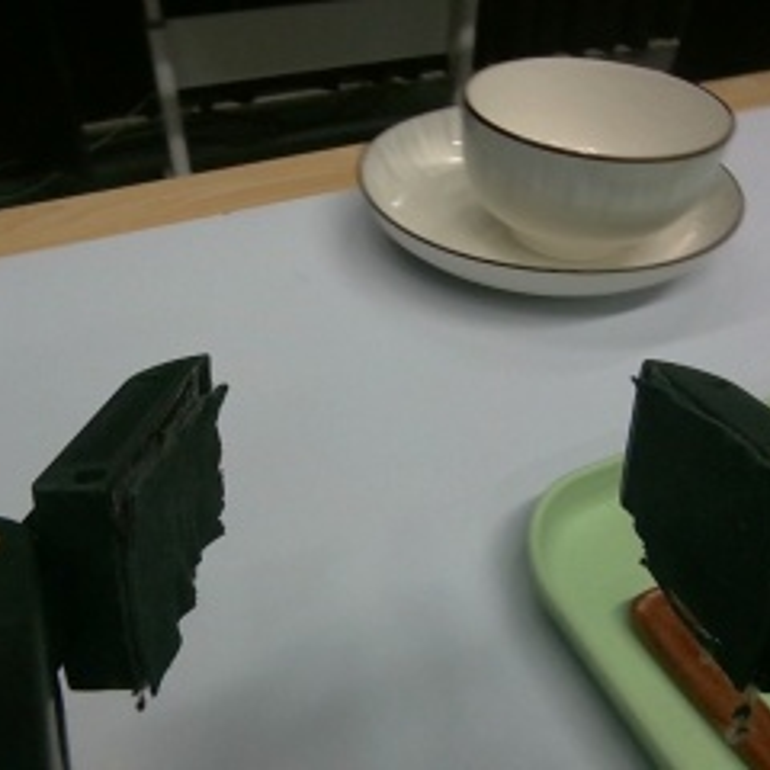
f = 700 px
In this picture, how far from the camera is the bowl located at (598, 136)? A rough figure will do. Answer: 33 cm.
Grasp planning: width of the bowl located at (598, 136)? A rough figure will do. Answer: 10 cm.
